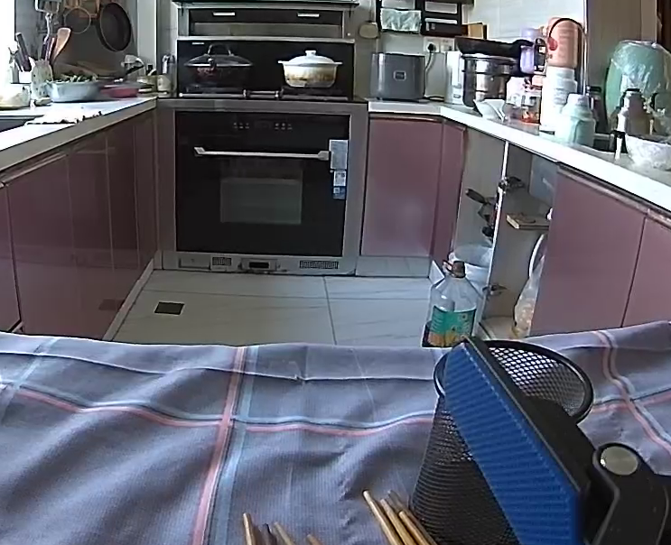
Question: Estimate the distance that separates the blue checked cloth at (125, 453) and the surface at (302, 51).
Answer: 8.1 ft

Question: Let me know the depth of the blue checked cloth at (125, 453).
Answer: 1.1 ft

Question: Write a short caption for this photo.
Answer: A kitchen with glossy cabinets seen from a cloth-covered surface holding a mesh container and thin wooden sticks.

Question: The surface at (597, 0) to the surface at (277, 160), how far?
Answer: 4.7 ft

Question: Which is closer to where the photo was taken from, the surface at (386, 202) or the surface at (597, 0)?
Answer: The surface at (597, 0)

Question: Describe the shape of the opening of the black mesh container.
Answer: Its opening is round, with a circular rim.

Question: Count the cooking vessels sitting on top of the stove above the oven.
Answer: Two.

